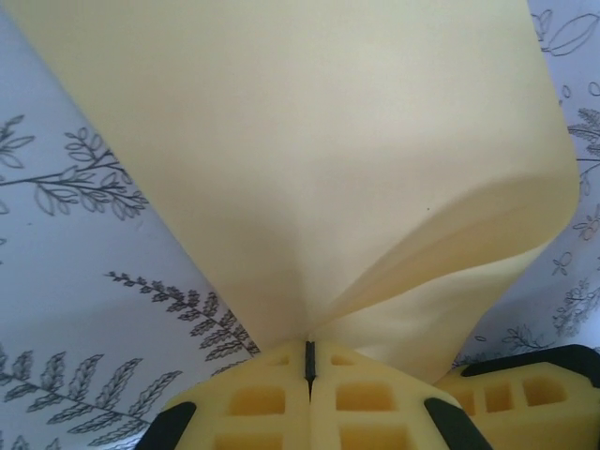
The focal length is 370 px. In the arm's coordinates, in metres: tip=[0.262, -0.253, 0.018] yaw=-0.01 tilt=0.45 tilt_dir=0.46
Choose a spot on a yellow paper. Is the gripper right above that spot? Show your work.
Yellow paper: at (357, 163)
Where the gripper would land: (303, 350)
Gap right in the image ~ 0.015 m
Gap up in the image ~ 0.048 m
Image right, in the arm's axes = (cos(yaw), sin(yaw)) = (cos(-0.01), sin(-0.01)) = (1.000, -0.010)
Image up, in the arm's axes = (-sin(yaw), cos(yaw)) = (0.010, 1.000)
Move = gap right * image right + gap up * image up = 0.015 * (1.000, -0.010) + 0.048 * (0.010, 1.000) = (0.015, 0.048) m
New position = tip + move = (0.262, -0.253) + (0.015, 0.048) = (0.277, -0.205) m
Distance to move = sqrt(0.015**2 + 0.048**2) = 0.050 m
Lined up (within 0.02 m)? 0.050 >= 0.02, so no
